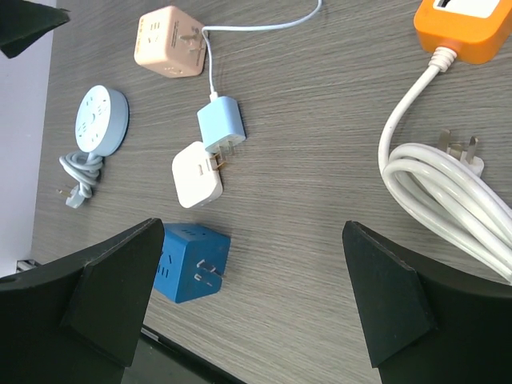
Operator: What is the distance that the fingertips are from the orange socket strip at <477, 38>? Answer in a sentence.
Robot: The straight-line distance between the gripper tips and the orange socket strip at <477, 38> is 6.7 in.
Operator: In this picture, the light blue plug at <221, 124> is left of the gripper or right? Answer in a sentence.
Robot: The side of the gripper that the light blue plug at <221, 124> is on is the left.
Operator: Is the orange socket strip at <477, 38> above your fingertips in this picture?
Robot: Yes.
